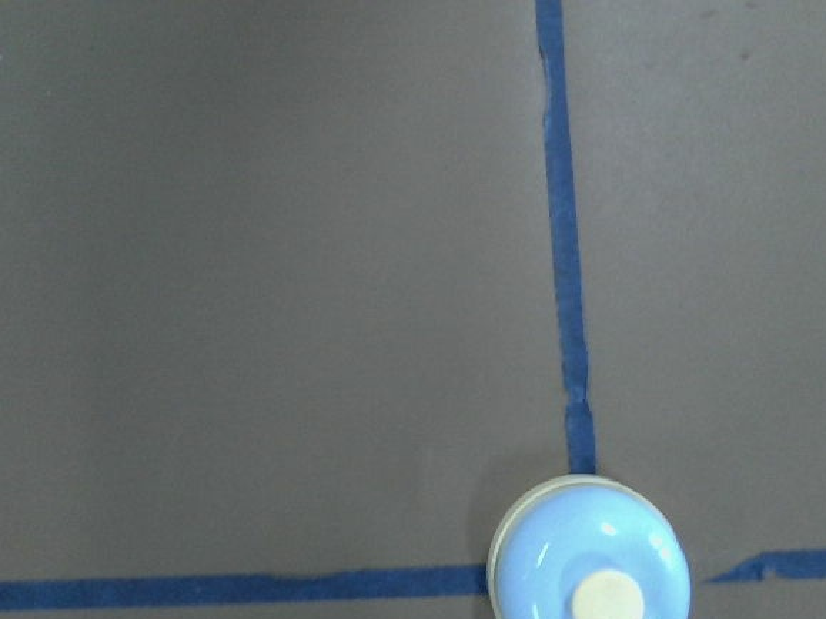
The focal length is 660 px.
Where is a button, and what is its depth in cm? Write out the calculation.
Position in the image: (605, 604)
Edges: (488, 579), (689, 579)
Apparent size = 689 - 488 = 201 px
Actual size: about 6.1 cm
Distance = focal length * actual size / apparent size = 660 * 6.1 / 201 = 20.0 cm
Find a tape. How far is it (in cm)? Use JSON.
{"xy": [564, 284], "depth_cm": 24.1}
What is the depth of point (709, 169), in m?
0.25
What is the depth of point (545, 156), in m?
0.25
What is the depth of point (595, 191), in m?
0.25
